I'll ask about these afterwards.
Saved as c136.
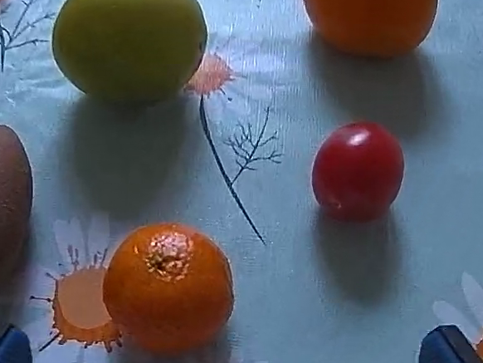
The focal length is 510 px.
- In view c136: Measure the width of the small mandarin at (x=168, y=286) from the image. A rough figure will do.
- 4 centimetres
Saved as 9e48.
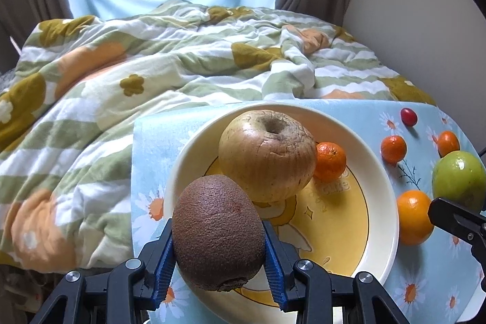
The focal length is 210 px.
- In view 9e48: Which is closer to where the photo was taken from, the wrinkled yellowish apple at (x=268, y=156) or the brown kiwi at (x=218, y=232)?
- the brown kiwi
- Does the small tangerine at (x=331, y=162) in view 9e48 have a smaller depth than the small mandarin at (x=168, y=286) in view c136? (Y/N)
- N
